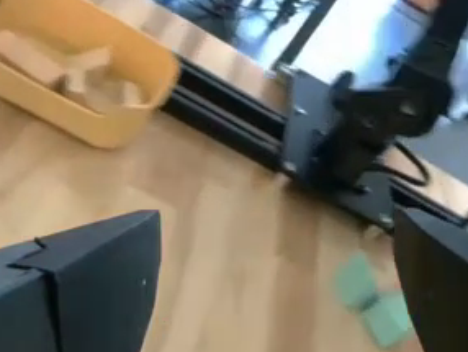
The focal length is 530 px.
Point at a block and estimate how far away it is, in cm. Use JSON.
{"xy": [385, 316], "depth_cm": 41.6}
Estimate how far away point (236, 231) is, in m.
0.432
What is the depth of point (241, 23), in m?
2.534
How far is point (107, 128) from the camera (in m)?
0.404
